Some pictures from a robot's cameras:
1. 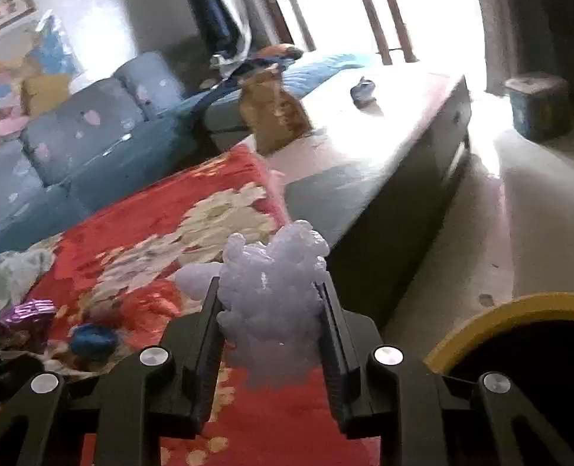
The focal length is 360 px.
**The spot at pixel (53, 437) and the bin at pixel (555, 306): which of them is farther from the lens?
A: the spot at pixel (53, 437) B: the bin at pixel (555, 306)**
B

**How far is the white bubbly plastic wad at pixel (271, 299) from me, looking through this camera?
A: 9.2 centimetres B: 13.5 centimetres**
A

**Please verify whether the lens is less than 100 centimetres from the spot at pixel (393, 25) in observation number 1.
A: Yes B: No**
B

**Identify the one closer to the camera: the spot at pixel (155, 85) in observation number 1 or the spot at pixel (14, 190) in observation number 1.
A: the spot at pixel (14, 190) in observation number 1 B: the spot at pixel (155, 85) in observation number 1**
A

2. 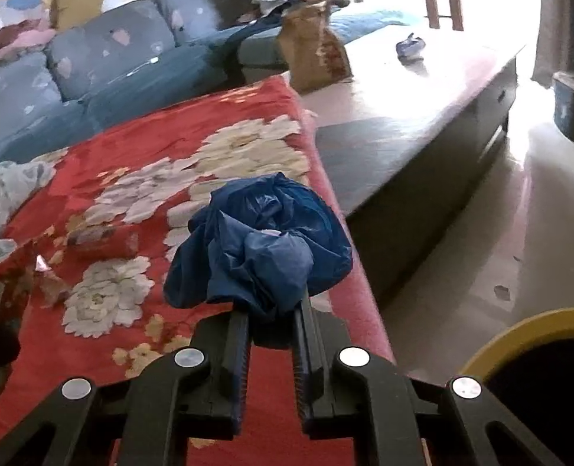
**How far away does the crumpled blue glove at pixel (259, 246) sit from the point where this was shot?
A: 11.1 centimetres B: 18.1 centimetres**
A

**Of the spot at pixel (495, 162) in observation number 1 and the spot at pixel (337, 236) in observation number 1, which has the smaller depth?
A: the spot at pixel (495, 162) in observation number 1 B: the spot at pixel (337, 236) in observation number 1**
B

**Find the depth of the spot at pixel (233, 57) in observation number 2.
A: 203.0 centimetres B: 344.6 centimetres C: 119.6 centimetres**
A

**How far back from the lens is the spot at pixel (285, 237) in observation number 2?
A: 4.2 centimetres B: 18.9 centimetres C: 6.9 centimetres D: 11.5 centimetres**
D

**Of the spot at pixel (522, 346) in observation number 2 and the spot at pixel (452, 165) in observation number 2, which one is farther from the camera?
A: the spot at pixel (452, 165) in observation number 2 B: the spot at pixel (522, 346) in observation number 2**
A

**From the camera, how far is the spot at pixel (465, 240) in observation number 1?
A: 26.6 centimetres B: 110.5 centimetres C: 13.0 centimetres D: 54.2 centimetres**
B

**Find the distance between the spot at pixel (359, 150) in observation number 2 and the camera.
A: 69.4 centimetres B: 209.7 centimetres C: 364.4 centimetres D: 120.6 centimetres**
A

